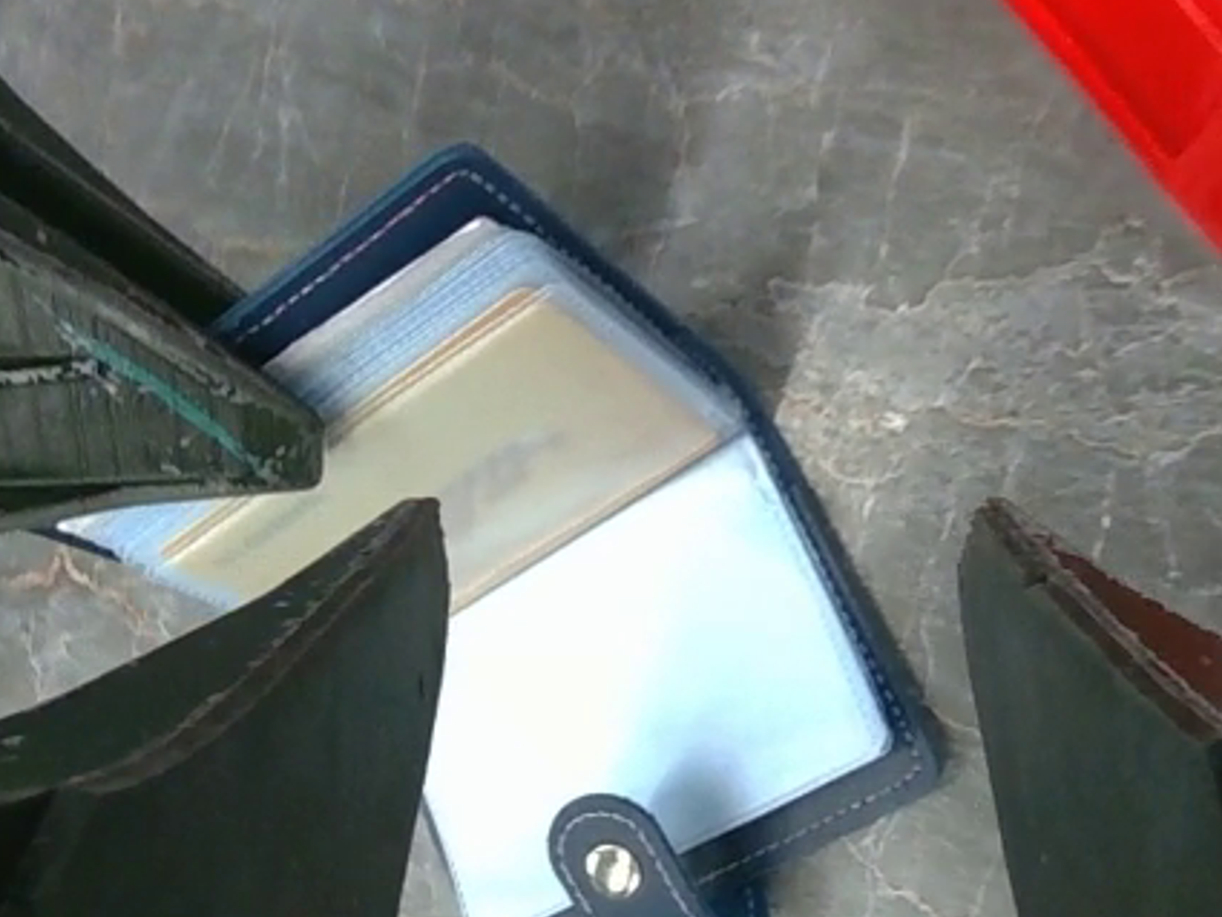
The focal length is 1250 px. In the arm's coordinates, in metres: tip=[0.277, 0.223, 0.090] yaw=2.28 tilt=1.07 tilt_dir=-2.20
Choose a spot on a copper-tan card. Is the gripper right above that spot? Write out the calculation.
Copper-tan card: at (521, 429)
Spot straight below the gripper: (883, 531)
Offset right in the picture ≈ -0.052 m
Offset up in the picture ≈ 0.017 m
Picture right, in the arm's axes = (cos(yaw), sin(yaw)) = (cos(2.28), sin(2.28)) = (-0.651, 0.759)
Picture up, in the arm's axes = (-sin(yaw), cos(yaw)) = (-0.759, -0.651)
Move = offset right × picture right + offset up × picture up = -0.052 × (-0.651, 0.759) + 0.017 × (-0.759, -0.651) = (0.021, -0.051) m
Target = tip + move = (0.277, 0.223) + (0.021, -0.051) = (0.298, 0.172) m
Length of the move = √(0.021² + (-0.051)²) = 0.055 m
Lined up (within 0.02 m)? 0.055 ≥ 0.02, so no
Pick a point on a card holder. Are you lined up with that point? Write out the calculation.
Card holder: at (682, 717)
Spot straight below the gripper: (883, 531)
Offset right in the picture ≈ -0.036 m
Offset up in the picture ≈ -0.033 m
Picture right, in the arm's axes = (cos(yaw), sin(yaw)) = (cos(2.28), sin(2.28)) = (-0.651, 0.759)
Picture up, in the arm's axes = (-sin(yaw), cos(yaw)) = (-0.759, -0.651)
Move = offset right × picture right + offset up × picture up = -0.036 × (-0.651, 0.759) + (-0.033) × (-0.759, -0.651) = (0.048, -0.006) m
Target = tip + move = (0.277, 0.223) + (0.048, -0.006) = (0.325, 0.217) m
Length of the move = √(0.048² + (-0.006)²) = 0.048 m
Lined up (within 0.02 m)? 0.048 ≥ 0.02, so no
